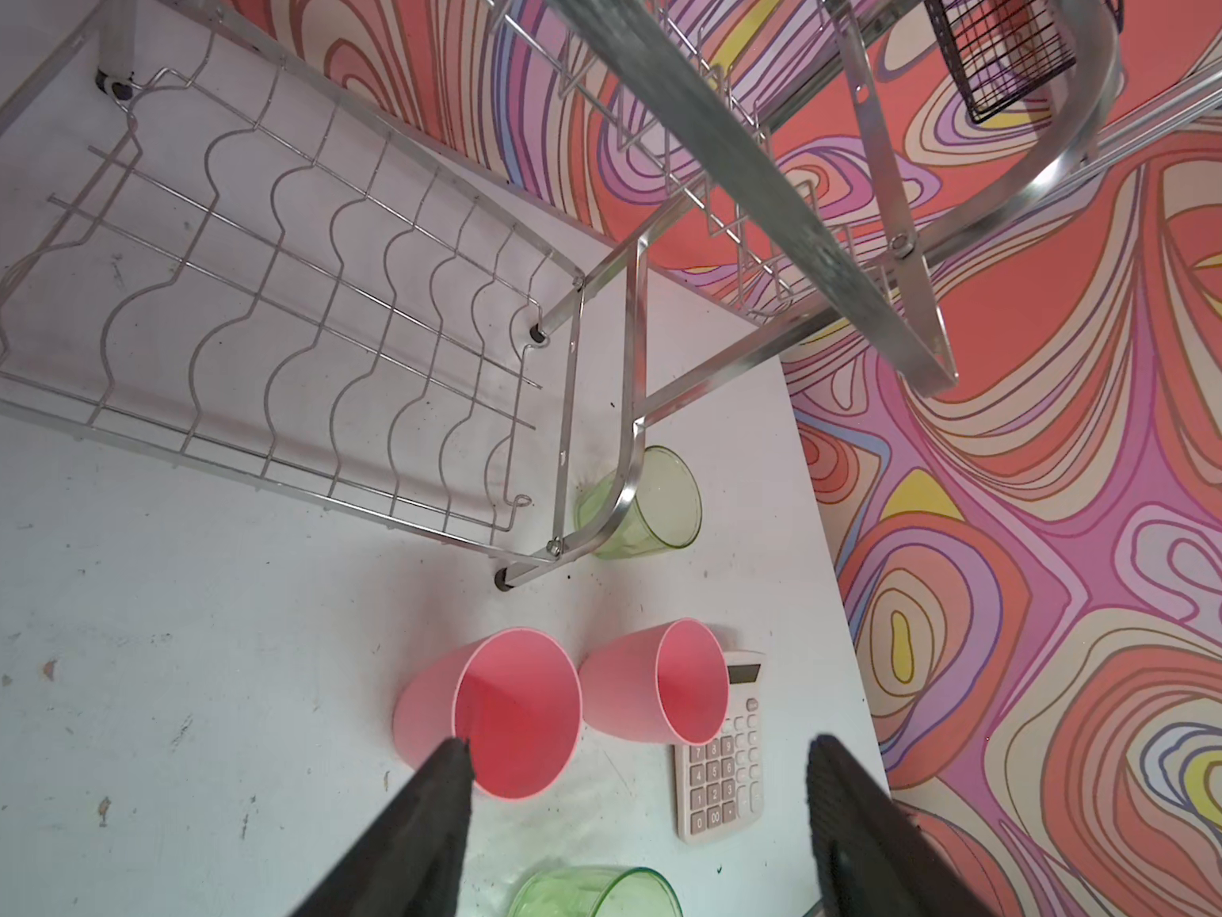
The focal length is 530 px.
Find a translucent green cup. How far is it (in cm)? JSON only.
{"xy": [590, 906], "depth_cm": 29.2}
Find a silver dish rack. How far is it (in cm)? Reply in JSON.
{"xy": [326, 341], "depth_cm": 37.1}
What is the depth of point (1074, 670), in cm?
64.2
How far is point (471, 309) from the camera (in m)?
0.466
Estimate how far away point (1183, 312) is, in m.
0.611
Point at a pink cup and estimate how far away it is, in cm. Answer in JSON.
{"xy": [654, 682], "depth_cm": 35.3}
